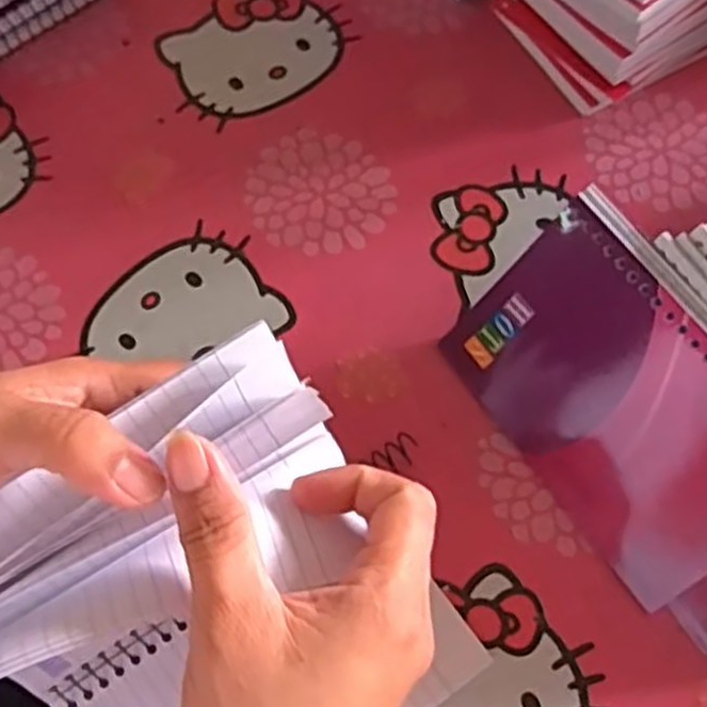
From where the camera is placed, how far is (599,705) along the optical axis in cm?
28.0

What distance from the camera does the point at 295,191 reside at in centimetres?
37.8

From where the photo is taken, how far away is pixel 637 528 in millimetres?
294

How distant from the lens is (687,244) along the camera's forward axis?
11.42 inches

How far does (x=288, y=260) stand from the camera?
0.365 metres

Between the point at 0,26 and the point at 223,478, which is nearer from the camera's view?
the point at 223,478

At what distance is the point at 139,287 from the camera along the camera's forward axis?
1.184 feet

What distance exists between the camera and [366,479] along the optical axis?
0.852ft

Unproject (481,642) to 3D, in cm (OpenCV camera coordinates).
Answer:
(4.6, 10.3, 29.0)

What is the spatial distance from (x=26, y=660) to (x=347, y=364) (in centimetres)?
16.5

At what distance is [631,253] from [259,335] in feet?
0.439

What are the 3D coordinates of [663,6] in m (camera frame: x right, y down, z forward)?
(0.125, -0.138, 0.344)

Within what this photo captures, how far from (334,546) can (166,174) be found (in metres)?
0.201

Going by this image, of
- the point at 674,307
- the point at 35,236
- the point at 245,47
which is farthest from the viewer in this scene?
the point at 245,47

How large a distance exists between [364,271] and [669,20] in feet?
0.538

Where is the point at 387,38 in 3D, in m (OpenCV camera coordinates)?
(0.017, -0.149, 0.414)

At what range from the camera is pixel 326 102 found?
1.303ft

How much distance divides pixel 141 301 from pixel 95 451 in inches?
5.54

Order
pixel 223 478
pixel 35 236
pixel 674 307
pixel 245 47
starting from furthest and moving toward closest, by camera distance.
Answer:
1. pixel 245 47
2. pixel 35 236
3. pixel 674 307
4. pixel 223 478

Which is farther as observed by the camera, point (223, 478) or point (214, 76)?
point (214, 76)

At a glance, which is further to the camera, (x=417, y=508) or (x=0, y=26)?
(x=0, y=26)

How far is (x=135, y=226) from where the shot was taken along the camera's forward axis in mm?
374
